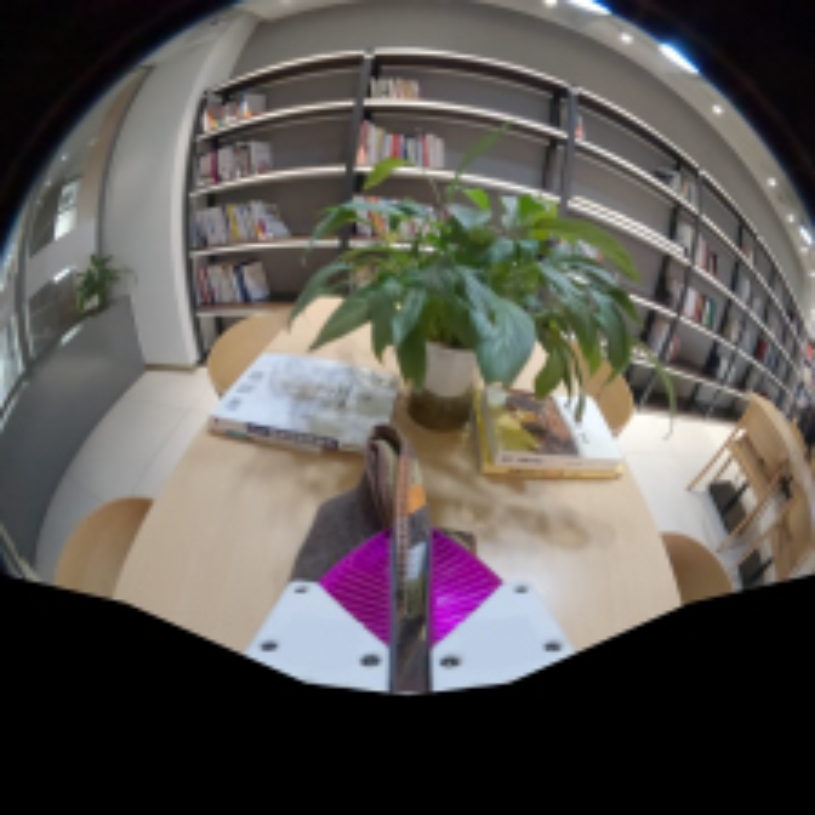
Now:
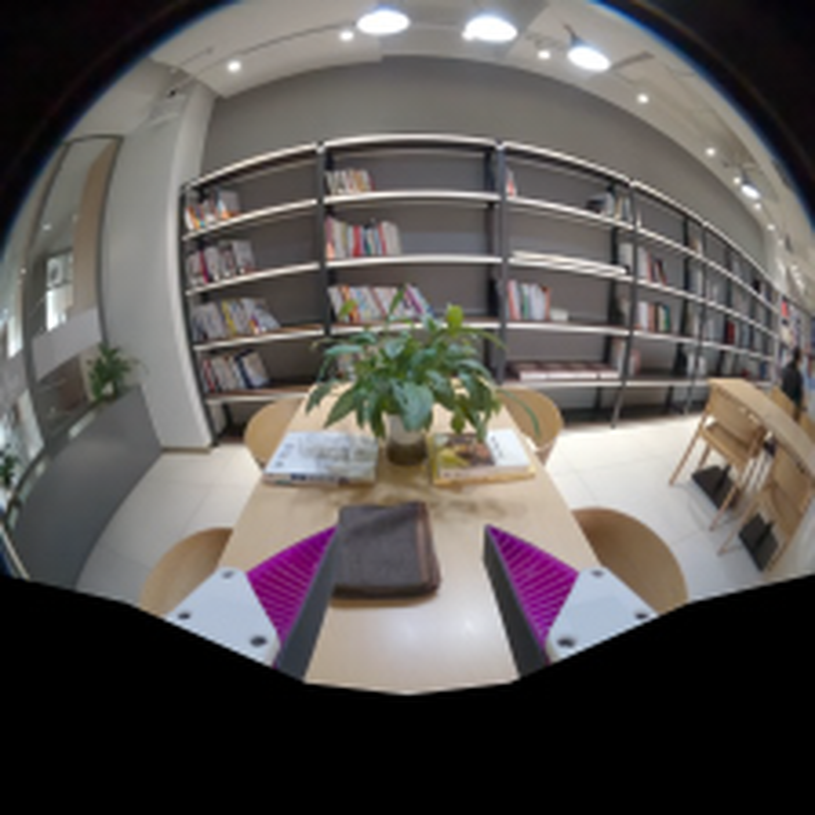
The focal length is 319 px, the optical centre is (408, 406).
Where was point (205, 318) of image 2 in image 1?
[207, 222]
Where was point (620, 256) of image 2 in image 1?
[678, 236]
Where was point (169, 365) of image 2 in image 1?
[161, 273]
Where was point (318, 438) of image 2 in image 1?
[303, 367]
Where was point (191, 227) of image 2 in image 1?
[206, 128]
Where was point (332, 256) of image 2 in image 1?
[364, 161]
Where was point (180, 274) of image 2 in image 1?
[186, 177]
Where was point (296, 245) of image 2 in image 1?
[323, 150]
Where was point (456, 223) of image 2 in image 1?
[511, 153]
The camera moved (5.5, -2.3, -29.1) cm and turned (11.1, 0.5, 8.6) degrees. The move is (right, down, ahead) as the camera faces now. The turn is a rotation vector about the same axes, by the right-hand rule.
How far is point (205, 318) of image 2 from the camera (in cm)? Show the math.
In image 1: (207, 222)
Lens distortion: too large to triangulate
Depth ~ 186.5 cm
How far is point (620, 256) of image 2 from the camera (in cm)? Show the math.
In image 1: (678, 236)
Lens distortion: too large to triangulate
Depth ~ 179.8 cm
